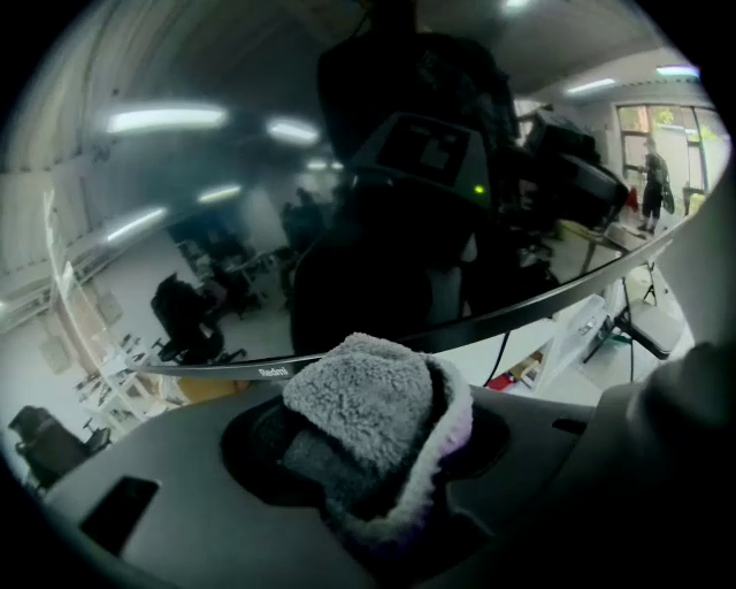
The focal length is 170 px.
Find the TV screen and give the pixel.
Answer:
(184, 230)

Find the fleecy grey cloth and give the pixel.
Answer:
[368, 403]

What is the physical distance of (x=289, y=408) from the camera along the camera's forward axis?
73mm

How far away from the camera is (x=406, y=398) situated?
0.234ft

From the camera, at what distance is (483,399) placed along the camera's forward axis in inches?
2.69

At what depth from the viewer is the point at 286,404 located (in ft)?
0.242

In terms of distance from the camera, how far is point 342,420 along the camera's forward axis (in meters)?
0.066

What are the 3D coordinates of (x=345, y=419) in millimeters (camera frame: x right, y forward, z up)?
(-8, 66, -54)

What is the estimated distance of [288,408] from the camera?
73 mm

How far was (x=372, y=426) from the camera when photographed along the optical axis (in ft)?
0.209

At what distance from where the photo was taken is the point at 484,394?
0.238 feet

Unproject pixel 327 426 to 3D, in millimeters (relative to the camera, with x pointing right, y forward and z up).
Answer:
(-17, 66, -59)
